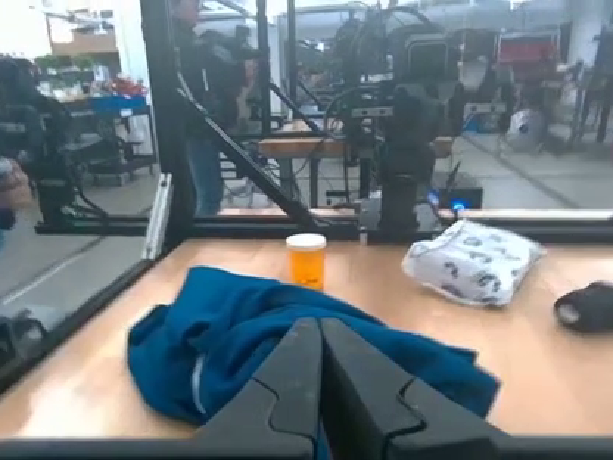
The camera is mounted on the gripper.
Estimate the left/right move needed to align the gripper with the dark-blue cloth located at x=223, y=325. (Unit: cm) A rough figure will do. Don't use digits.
Left five centimetres
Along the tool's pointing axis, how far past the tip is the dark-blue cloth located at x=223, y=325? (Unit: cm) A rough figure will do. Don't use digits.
Twenty-one centimetres
